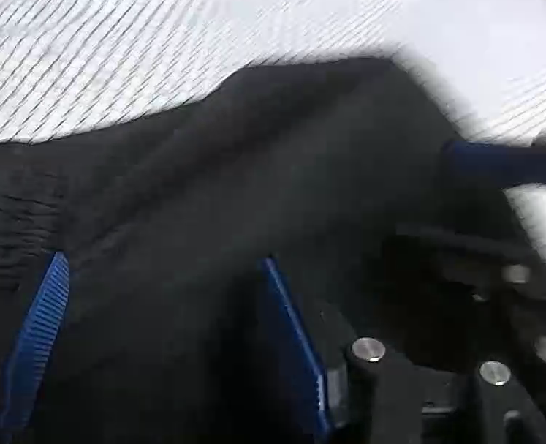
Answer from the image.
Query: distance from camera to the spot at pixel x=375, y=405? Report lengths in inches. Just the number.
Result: 2.9
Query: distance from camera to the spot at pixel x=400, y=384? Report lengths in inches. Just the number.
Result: 3.1
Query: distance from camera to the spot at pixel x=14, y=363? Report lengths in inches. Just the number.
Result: 2.9
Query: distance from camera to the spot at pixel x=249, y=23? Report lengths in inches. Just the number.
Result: 13.9
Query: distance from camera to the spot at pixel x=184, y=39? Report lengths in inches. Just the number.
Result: 12.5
